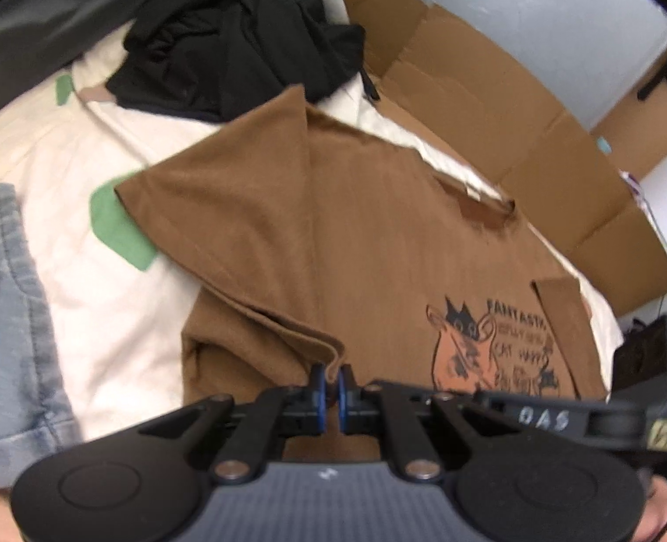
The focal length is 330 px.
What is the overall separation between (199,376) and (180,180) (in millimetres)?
113

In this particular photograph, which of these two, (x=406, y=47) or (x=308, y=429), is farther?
(x=406, y=47)

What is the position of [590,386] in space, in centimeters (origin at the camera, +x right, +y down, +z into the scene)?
(33.7, 14.2, 30.5)

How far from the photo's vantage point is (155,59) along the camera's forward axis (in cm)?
21.9

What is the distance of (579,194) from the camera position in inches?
17.61

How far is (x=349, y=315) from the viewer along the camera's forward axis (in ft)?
0.670

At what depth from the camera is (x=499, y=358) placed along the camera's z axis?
252mm

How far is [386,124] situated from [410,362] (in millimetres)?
314

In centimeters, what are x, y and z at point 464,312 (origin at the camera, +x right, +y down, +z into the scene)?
(11.3, 3.4, 26.2)

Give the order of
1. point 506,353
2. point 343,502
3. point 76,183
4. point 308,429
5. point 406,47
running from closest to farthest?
point 343,502
point 308,429
point 76,183
point 506,353
point 406,47

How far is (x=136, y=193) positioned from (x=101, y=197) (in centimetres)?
2.9

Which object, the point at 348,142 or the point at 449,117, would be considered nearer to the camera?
the point at 348,142

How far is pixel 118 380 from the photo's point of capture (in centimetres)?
12.7

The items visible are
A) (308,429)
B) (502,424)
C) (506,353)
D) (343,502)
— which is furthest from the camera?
(506,353)

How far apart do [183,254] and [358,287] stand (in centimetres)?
11.5

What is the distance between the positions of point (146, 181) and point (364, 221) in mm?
164

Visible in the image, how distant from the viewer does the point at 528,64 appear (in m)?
0.392

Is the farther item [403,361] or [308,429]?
[403,361]

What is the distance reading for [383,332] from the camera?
0.210 metres

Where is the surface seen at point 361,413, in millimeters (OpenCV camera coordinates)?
(9, 44, 94)

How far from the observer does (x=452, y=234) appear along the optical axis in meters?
0.315

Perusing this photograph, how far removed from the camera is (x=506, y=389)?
23.7 cm

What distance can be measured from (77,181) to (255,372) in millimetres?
172
